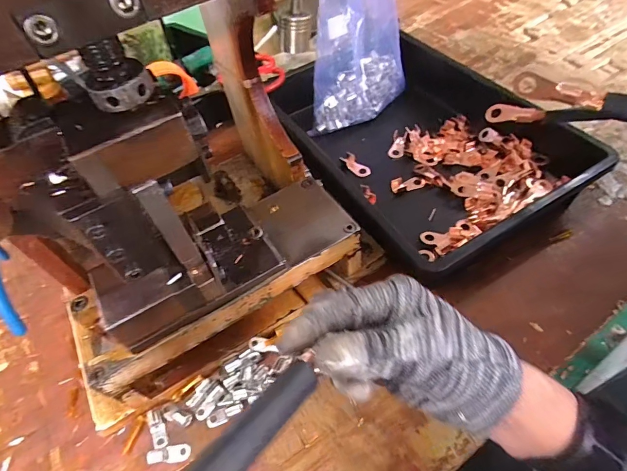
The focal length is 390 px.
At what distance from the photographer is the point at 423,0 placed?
77.1 centimetres

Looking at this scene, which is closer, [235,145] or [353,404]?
[353,404]

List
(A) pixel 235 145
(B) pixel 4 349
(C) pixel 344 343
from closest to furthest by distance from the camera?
(C) pixel 344 343 → (B) pixel 4 349 → (A) pixel 235 145

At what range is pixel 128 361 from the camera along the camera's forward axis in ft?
0.95

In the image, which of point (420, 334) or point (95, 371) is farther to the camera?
point (95, 371)

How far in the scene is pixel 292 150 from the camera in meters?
0.38

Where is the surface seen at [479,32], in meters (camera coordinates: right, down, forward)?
(0.295, -0.360, 0.688)

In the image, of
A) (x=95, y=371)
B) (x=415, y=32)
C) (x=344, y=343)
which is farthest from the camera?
(x=415, y=32)

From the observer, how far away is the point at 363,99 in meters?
0.54

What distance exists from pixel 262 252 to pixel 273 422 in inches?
6.73

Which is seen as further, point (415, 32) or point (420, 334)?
point (415, 32)

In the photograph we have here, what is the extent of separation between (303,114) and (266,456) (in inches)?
16.77

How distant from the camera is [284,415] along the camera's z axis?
17.0 centimetres

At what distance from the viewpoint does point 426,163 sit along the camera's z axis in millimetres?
491

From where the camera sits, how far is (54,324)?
0.40 metres

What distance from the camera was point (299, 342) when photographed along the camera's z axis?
0.20 metres

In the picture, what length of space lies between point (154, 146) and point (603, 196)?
46.7cm

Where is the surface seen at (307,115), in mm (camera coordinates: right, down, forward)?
(-9, -171, 553)

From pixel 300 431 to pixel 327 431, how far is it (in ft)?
0.08

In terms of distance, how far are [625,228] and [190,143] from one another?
0.44 metres

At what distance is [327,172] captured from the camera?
423 millimetres

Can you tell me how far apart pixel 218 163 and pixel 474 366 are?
1.401 feet

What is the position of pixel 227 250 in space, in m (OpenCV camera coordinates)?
(-0.073, 0.012, 0.326)
